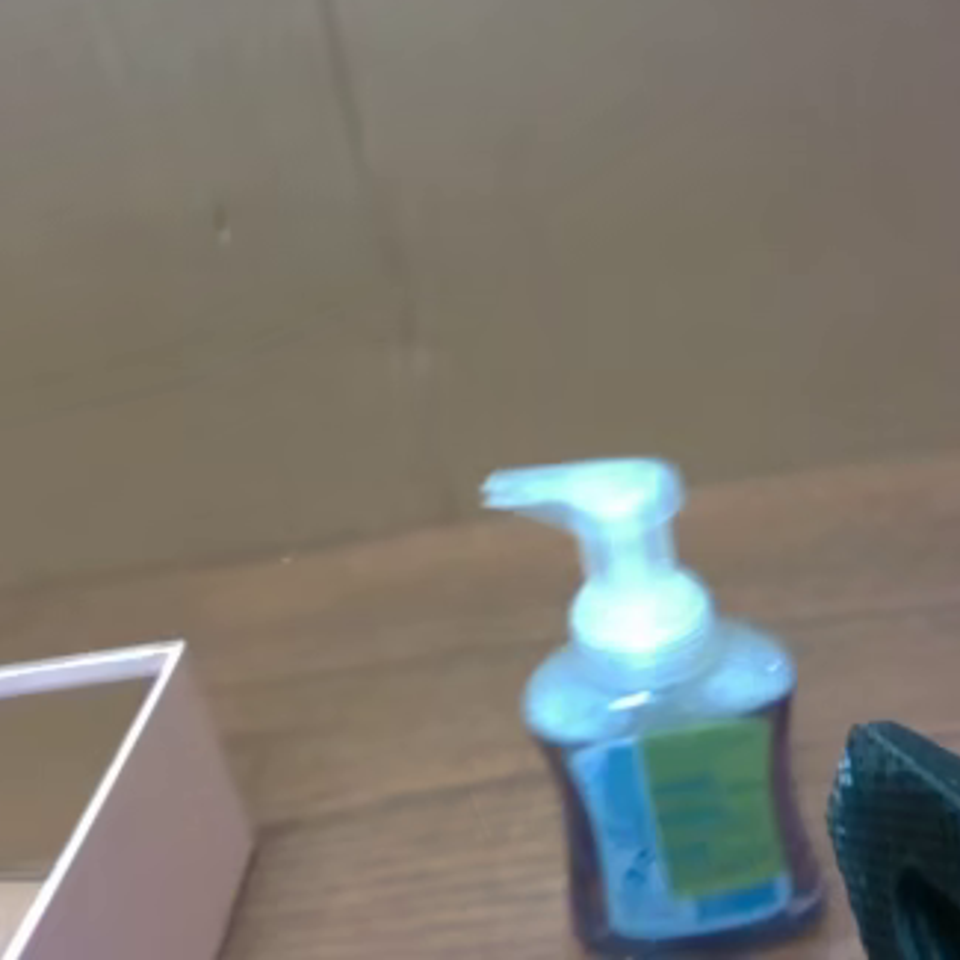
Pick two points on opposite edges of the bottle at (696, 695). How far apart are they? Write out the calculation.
Real size ≈ 7.8 cm
Opposite edges: (530, 726), (791, 678)
Apparent size = √((791 - 530)² + (726 - 678)²) = 265 px
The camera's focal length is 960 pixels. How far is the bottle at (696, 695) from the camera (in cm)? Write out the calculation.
Depth = focal length · real size / apparent size = 960 · 7.8 / 265 = 28.3 cm
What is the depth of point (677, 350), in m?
0.584
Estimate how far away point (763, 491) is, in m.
0.591
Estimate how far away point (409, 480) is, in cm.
65.1
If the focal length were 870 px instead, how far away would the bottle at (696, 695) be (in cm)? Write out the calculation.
Depth = focal length · real size / apparent size = 870 · 7.8 / 265 = 25.6 cm
